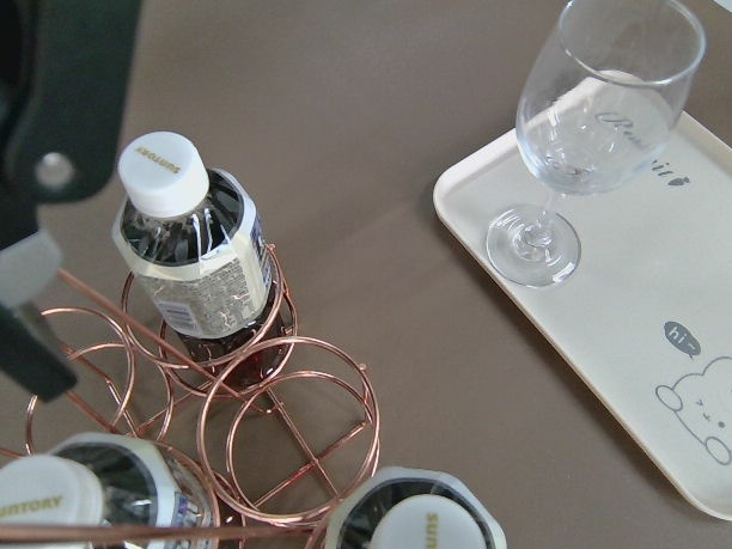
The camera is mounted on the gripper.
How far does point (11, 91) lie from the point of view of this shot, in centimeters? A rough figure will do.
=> approx. 6 centimeters
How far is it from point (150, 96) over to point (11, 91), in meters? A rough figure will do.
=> approx. 0.49 meters
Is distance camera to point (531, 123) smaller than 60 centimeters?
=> yep
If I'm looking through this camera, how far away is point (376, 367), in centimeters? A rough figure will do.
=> approx. 39 centimeters
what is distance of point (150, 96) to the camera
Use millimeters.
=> approx. 507 millimeters
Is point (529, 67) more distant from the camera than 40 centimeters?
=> yep
